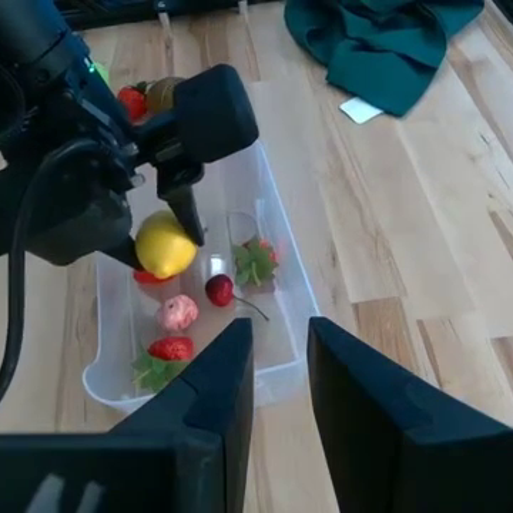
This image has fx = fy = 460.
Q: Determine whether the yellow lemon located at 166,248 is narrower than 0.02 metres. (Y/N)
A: N
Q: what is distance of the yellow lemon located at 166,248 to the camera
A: From where the picture was taken, the yellow lemon located at 166,248 is about 0.313 metres away.
